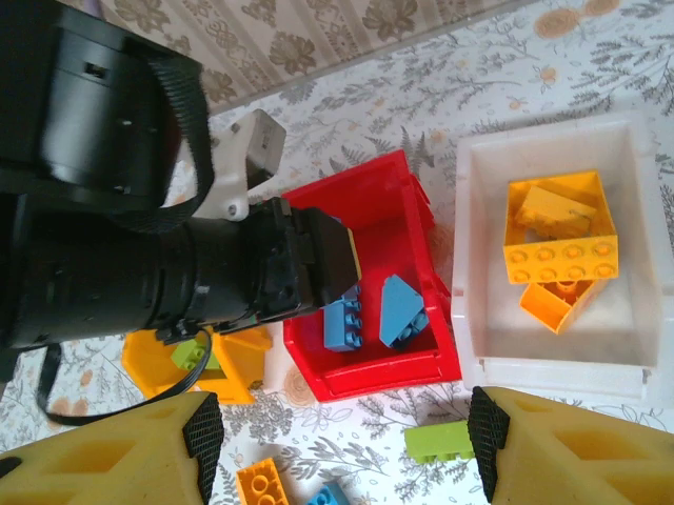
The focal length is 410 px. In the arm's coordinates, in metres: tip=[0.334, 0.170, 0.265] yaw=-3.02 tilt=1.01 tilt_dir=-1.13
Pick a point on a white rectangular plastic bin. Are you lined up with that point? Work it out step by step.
White rectangular plastic bin: pixel (614, 352)
Going straight down, the gripper lands at: (502, 449)
Error right in the picture ≈ 0.084 m
Error up in the picture ≈ 0.056 m
Picture right, in the arm's axes = (cos(yaw), sin(yaw)) = (cos(-3.02), sin(-3.02)) = (-0.993, -0.121)
Picture up, in the arm's axes = (-sin(yaw), cos(yaw)) = (0.121, -0.993)
Move = error right · picture right + error up · picture up = 0.084 · (-0.993, -0.121) + 0.056 · (0.121, -0.993) = (-0.077, -0.066) m
New position = tip + move = (0.334, 0.170) + (-0.077, -0.066) = (0.257, 0.104) m
Length of the move = √((-0.077)² + (-0.066)²) = 0.101 m
Lined up (within 0.02 m)? 0.101 ≥ 0.02, so no
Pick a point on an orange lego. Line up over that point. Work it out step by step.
Orange lego: pixel (583, 258)
Going straight down, the gripper lands at: (502, 449)
Error right in the picture ≈ 0.077 m
Error up in the picture ≈ 0.100 m
Picture right, in the arm's axes = (cos(yaw), sin(yaw)) = (cos(-3.02), sin(-3.02)) = (-0.993, -0.121)
Picture up, in the arm's axes = (-sin(yaw), cos(yaw)) = (0.121, -0.993)
Move = error right · picture right + error up · picture up = 0.077 · (-0.993, -0.121) + 0.100 · (0.121, -0.993) = (-0.064, -0.109) m
New position = tip + move = (0.334, 0.170) + (-0.064, -0.109) = (0.270, 0.061) m
Length of the move = √((-0.064)² + (-0.109)²) = 0.126 m
Lined up before moving (within 0.02 m)? 0.126 ≥ 0.02, so no
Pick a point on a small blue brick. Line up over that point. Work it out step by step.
Small blue brick: pixel (403, 315)
Going straight down, the gripper lands at: (502, 449)
Error right in the picture ≈ -0.051 m
Error up in the picture ≈ 0.098 m
Picture right, in the arm's axes = (cos(yaw), sin(yaw)) = (cos(-3.02), sin(-3.02)) = (-0.993, -0.121)
Picture up, in the arm's axes = (-sin(yaw), cos(yaw)) = (0.121, -0.993)
Move = error right · picture right + error up · picture up = -0.051 · (-0.993, -0.121) + 0.098 · (0.121, -0.993) = (0.063, -0.091) m
New position = tip + move = (0.334, 0.170) + (0.063, -0.091) = (0.397, 0.079) m
Length of the move = √(0.063² + (-0.091)²) = 0.111 m
Lined up before moving (within 0.02 m)? 0.111 ≥ 0.02, so no
